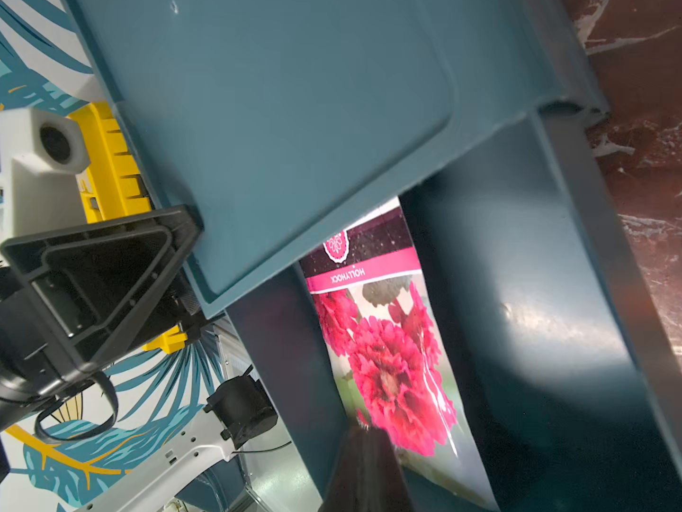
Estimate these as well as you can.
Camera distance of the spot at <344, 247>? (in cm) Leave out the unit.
17.6
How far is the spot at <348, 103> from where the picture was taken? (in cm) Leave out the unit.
8.4
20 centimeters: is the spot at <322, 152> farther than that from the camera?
no
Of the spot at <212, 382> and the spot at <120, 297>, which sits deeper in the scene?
spot at <212, 382>
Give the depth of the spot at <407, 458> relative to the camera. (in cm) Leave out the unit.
17.6
